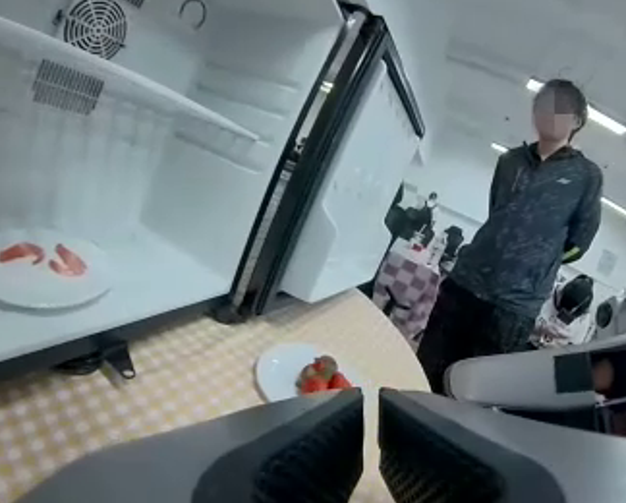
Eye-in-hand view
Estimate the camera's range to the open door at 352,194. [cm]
50.5
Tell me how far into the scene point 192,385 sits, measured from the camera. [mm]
308
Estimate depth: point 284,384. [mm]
359
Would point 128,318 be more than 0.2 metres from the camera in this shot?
Yes
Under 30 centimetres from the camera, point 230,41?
No
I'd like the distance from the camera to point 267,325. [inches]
18.7
